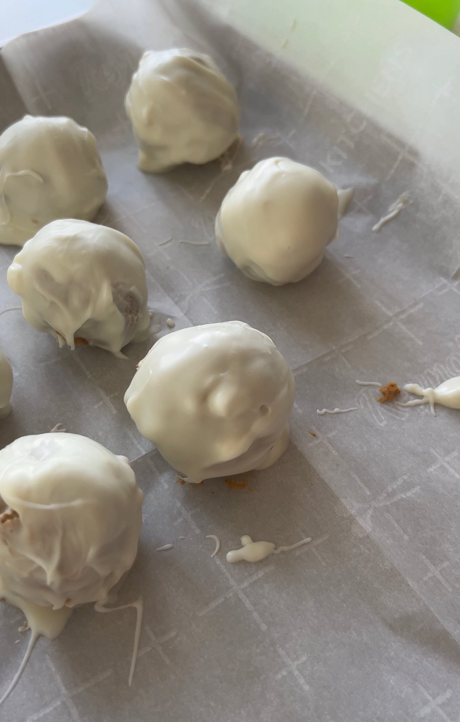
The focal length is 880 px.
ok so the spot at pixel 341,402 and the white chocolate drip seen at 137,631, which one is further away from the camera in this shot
the spot at pixel 341,402
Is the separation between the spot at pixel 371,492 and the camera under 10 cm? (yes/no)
no
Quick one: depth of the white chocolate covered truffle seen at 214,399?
approximately 20.1 cm
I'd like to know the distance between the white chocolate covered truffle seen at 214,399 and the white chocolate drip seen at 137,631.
approximately 5.5 cm
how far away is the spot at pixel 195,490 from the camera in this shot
approximately 21.8 cm
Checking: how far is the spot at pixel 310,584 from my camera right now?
approximately 20.5 cm
